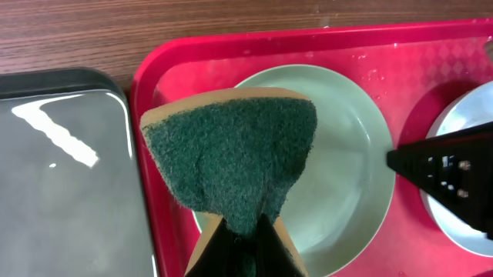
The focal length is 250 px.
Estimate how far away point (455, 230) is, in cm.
26.2
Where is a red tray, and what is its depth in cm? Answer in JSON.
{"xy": [463, 54], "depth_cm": 26.4}
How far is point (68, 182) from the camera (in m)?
0.187
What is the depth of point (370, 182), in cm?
24.6
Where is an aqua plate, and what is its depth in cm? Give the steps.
Position in the image: (347, 169)
Edge pixels: (297, 64), (361, 250)
Size in the image = √((361 − 297)² + (250 − 64)²) = 197 px
Actual size ≈ 18.1 cm
Distance from the camera = focal length × actual size / size in the image = 250 × 18.1 / 197 = 23.0 cm
